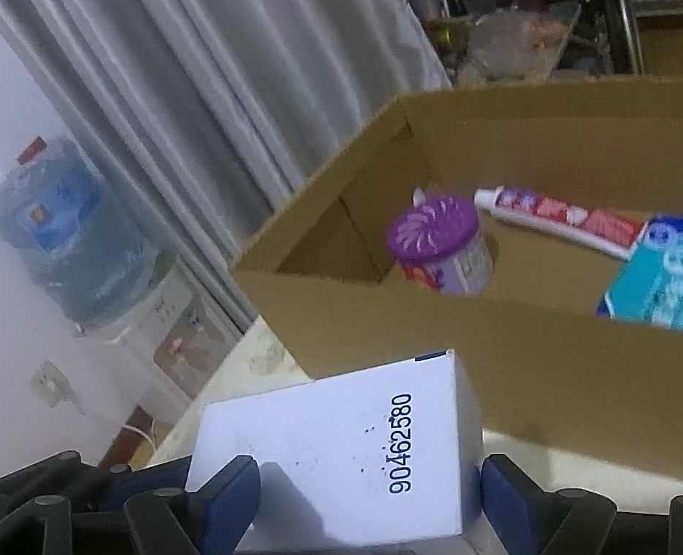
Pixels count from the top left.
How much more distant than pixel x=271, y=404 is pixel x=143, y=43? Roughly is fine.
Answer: 52 centimeters.
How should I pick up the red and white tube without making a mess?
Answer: Hold it gently around the middle without squeezing, and make sure its cap is on tight.
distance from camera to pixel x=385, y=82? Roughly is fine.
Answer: 74 centimeters.
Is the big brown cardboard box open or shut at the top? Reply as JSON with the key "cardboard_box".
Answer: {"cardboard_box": "open"}
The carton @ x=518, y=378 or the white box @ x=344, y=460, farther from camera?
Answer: The carton.
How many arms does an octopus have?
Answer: An octopus has eight arms.
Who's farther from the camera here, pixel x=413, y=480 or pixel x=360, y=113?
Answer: Pixel x=360, y=113.
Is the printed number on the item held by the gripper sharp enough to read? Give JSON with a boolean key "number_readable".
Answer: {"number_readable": true}
